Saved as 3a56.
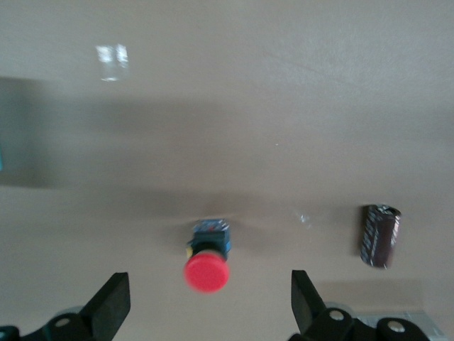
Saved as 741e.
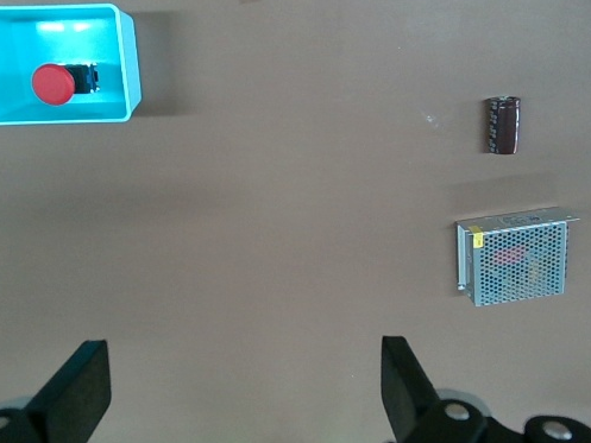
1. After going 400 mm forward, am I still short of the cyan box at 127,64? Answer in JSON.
{"result": false}
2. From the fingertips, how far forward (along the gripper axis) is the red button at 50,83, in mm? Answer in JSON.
{"result_mm": 264}
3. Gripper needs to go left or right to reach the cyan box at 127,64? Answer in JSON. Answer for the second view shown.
{"result": "left"}
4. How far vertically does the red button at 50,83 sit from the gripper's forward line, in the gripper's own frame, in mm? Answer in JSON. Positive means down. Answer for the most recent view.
{"down_mm": -123}
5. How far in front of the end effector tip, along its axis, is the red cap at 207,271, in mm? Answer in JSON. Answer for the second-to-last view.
{"result_mm": 67}
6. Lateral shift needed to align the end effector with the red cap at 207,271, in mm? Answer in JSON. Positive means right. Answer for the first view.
{"right_mm": -8}
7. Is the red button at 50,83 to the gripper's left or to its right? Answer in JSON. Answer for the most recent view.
{"result": "left"}
